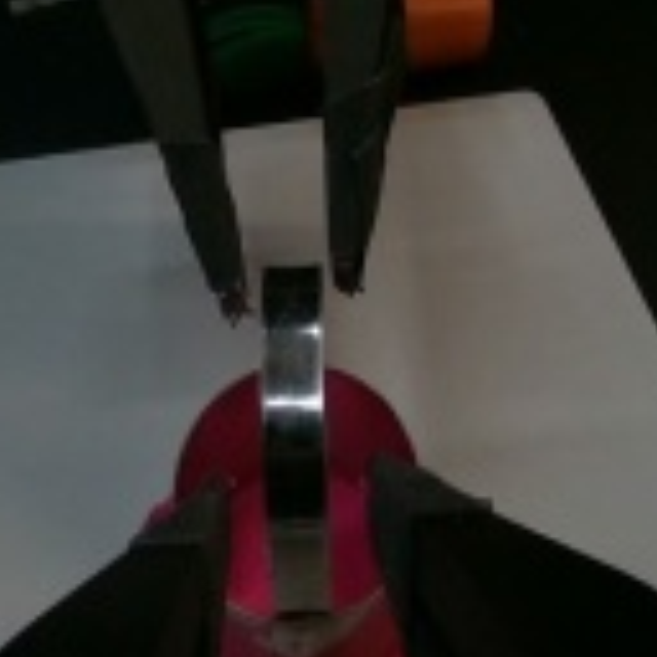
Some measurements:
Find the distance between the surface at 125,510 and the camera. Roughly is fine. About 22 centimeters
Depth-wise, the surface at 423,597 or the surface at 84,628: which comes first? The surface at 84,628
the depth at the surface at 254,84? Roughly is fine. About 33 centimeters
